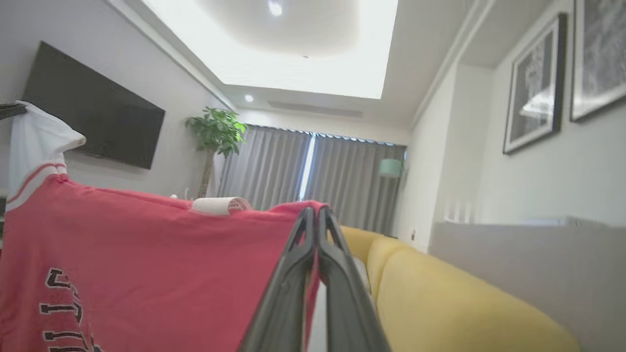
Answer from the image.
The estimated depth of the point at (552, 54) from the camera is 1068mm.
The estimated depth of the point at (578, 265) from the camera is 534mm.
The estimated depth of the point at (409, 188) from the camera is 2832mm.
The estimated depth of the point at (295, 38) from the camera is 2337mm.
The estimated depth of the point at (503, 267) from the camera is 816mm.
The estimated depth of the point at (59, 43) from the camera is 1725mm.
